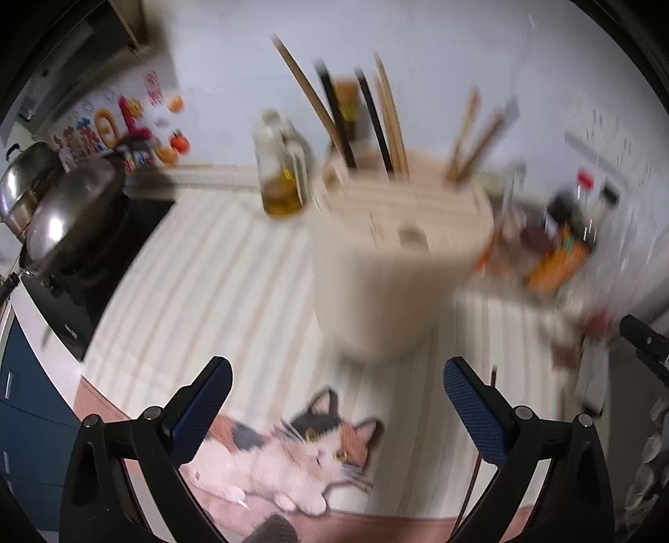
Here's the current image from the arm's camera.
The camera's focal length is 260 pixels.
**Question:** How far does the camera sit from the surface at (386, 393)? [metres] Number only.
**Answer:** 0.286

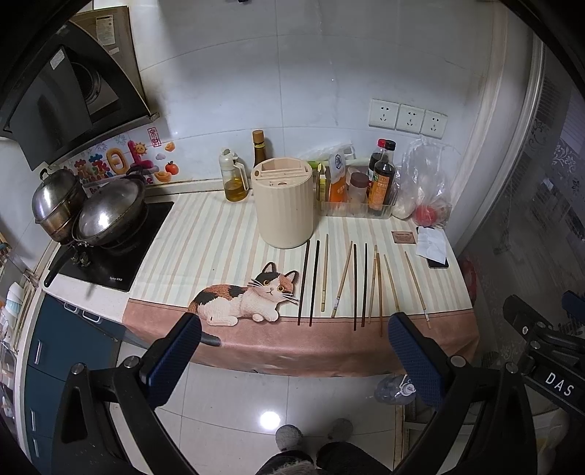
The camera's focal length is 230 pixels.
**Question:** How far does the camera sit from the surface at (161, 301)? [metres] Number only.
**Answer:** 0.508

